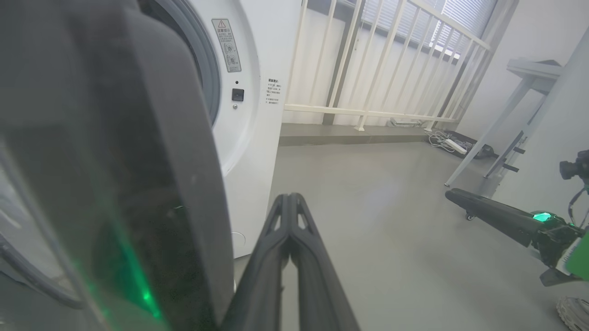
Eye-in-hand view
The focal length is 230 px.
Need the closer of the point at 468,61 and the point at 366,310 to the camera.
the point at 366,310
What's the as-the-crow-flies distance from the point at 431,110 to the point at 341,82 (m)?
approx. 0.88 metres
How far apart, point to point, are the point at 366,310 and the point at 468,61 (m)?
approx. 1.98 metres
Check which of the point at 481,27 and the point at 470,309 is farther from the camera.
the point at 481,27
